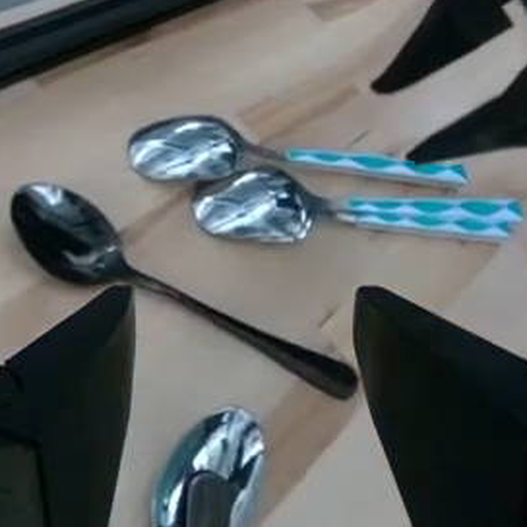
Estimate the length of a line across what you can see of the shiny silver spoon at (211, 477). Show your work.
True size ≈ 3.9 cm
Opposite edges: (159, 477), (262, 477)
Apparent size = 262 - 159 = 103 px
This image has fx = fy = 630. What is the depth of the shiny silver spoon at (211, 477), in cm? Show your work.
Distance = focal length × true size / apparent size = 630 × 3.9 / 103 = 23.9 cm
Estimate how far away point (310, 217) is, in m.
0.316
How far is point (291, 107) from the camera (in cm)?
36.6
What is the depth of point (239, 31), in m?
0.388
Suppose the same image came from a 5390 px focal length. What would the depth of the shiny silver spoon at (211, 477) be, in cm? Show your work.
Distance = focal length × true size / apparent size = 5390 × 3.9 / 103 = 204.1 cm
